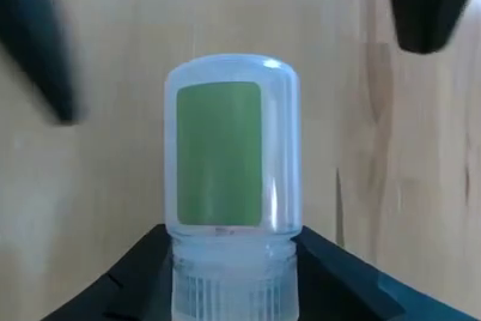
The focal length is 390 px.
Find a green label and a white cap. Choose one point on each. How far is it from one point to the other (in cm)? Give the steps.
Green label: pixel (218, 106), depth ≈ 8.3 cm
White cap: pixel (236, 294), depth ≈ 8.4 cm
Gap across the image ≈ 4.1 cm
Depth gap = 8.4 - 8.3 = 0.1 cm
Total distance = sqrt(gap across the image^2 + depth gap^2) = sqrt(4.1^2 + 0.1^2) = 4.1 cm
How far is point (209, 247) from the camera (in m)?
0.085
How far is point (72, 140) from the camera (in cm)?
11.7
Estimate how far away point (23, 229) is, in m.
0.112
